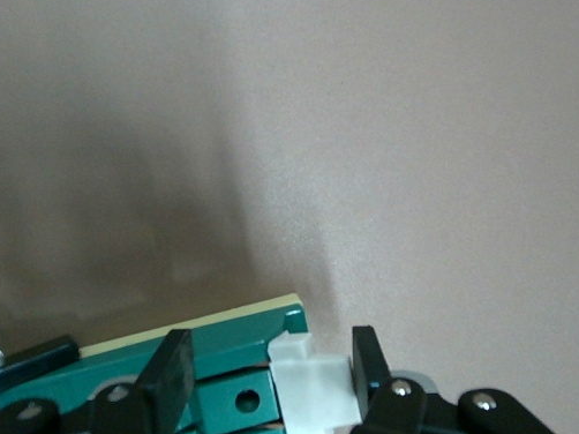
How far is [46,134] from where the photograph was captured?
0.196 m

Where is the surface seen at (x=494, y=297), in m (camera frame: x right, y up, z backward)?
(0.103, -0.040, -0.224)

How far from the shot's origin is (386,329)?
0.218 metres

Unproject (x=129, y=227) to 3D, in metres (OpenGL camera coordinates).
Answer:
(-0.072, -0.005, -0.202)

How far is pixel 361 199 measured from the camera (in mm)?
214

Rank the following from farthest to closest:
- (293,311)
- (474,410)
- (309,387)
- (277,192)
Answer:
(277,192) > (293,311) > (309,387) > (474,410)

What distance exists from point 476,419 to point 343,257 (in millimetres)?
116

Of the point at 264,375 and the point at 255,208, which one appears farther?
the point at 255,208

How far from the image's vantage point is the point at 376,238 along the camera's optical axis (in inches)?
8.49

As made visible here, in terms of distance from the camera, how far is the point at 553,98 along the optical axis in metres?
0.224

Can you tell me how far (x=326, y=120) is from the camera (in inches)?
8.28

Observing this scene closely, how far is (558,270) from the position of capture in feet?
0.749

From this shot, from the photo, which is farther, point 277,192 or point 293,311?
point 277,192

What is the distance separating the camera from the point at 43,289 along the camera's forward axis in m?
0.198

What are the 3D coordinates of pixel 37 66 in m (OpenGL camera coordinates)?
(-0.111, 0.066, -0.194)

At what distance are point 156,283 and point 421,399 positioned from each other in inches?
5.20

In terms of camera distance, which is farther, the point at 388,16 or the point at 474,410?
the point at 388,16

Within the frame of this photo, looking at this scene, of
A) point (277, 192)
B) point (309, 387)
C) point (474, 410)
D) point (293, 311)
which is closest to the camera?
point (474, 410)

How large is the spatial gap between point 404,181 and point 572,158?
9.3 centimetres

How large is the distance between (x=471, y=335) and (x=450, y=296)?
0.075 ft

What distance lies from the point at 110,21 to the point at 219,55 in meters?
0.051

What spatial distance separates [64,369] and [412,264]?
0.158 m

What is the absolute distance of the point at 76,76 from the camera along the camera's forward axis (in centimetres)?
19.6
